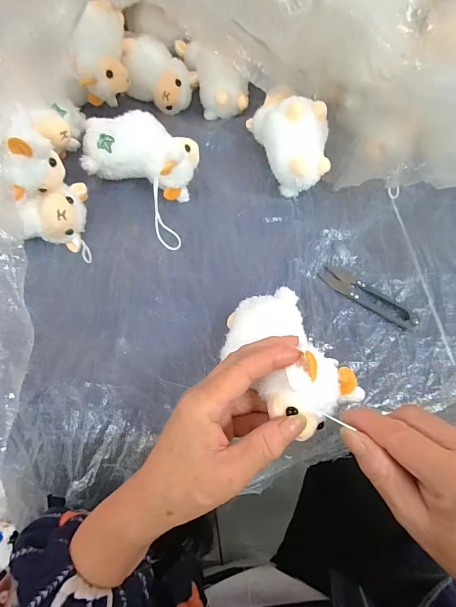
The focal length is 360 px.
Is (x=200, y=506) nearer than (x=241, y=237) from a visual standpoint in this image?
Yes

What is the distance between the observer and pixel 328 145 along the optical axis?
428mm

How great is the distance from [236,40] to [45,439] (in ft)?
1.257

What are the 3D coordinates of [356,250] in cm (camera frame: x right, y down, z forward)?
(13.6, -5.7, 38.7)

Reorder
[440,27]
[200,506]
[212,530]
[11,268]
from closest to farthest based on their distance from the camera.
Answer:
[200,506], [11,268], [440,27], [212,530]

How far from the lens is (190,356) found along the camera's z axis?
336mm

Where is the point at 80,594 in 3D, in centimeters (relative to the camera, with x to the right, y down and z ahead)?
(-8.7, 17.3, 21.6)

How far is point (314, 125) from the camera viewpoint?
0.362 m

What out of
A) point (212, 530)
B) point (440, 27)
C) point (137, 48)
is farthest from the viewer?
point (212, 530)

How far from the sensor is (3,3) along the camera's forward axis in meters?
0.259

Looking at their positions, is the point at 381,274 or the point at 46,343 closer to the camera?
the point at 46,343

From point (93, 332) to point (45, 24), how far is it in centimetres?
25.6

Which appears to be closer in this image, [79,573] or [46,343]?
[79,573]

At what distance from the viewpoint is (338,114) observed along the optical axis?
0.420 meters

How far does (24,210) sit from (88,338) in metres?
0.134

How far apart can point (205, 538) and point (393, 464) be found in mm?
648

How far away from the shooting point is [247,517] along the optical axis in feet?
2.418

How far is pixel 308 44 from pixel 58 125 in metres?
0.257

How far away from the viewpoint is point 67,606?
0.210 metres

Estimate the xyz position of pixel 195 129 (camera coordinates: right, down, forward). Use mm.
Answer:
(-41, -217, 451)

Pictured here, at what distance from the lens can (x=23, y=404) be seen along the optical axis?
0.299 meters

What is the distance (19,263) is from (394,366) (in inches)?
13.28

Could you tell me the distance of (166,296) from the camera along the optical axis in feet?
1.183
